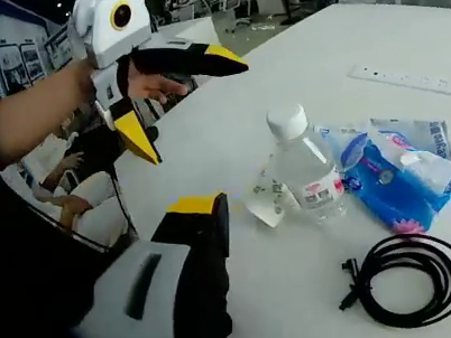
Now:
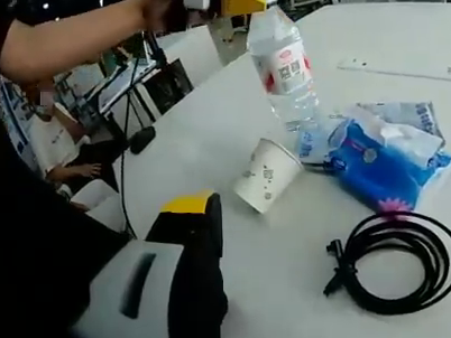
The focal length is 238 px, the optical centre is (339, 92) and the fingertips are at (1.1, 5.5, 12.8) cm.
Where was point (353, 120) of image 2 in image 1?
[370, 140]
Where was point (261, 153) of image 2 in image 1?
[271, 168]
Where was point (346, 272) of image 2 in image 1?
[361, 289]
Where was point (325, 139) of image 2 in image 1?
[339, 155]
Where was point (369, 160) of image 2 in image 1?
[385, 182]
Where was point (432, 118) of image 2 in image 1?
[445, 138]
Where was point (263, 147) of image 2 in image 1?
[273, 162]
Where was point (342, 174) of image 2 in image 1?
[357, 193]
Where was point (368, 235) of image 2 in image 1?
[383, 254]
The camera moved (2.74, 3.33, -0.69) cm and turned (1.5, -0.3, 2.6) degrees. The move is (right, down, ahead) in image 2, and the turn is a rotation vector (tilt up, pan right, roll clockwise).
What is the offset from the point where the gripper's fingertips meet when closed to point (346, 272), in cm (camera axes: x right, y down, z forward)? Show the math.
Match in image 1: (361, 289)
Lens distortion: too large to triangulate
Estimated depth ≈ 18.7 cm
Right of the camera ≈ 0.6 cm
Down from the camera ≈ 18.0 cm
From the fingertips = (right, down, depth) - fingertips = (0.6, 18.0, 18.7) - (1.1, 5.5, 12.8) = (-0.5, 12.5, 5.9) cm
Would the fingertips close on that exact spot? no
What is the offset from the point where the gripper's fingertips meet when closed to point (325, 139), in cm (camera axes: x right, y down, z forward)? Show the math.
Match in image 1: (339, 155)
Lens distortion: small
Without the rotation = (339, 155) rotated by (-1.5, 0.3, -2.6) degrees = (343, 162)
Disparity in y = 162 - 139 = 23 px
Pixels from centre = 162 - 92 = 70 px
Depth = (focal length * move down - pixels from centre * move ahead) / disparity = (238 * 3.33 - 70 * (-0.69)) / 23 = (792.54 - (-48.3)) / 23 = 840.84 / 23 = 36.6 cm
Right of the camera = (x - centre x) * depth / focal length = (325 - 339) * 36.6 / 238 = -2.2 cm
Down from the camera = (y - centre y) * depth / focal length = (139 - 92) * 36.6 / 238 = 7.2 cm
From the fingertips = (right, down, depth) - fingertips = (-2.2, 7.2, 36.6) - (1.1, 5.5, 12.8) = (-3.3, 1.7, 23.8) cm
Would the fingertips close on that exact spot? no
